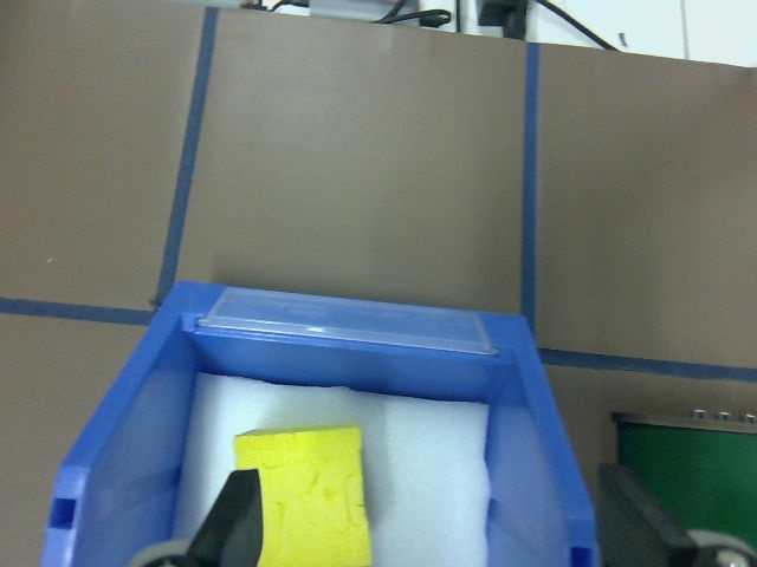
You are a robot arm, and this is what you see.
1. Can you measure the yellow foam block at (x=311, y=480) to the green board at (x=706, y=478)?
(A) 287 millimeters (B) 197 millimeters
(B) 197 millimeters
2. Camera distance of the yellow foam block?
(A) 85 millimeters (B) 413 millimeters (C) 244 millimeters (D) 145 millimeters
(C) 244 millimeters
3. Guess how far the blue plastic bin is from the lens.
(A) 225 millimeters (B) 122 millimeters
(A) 225 millimeters
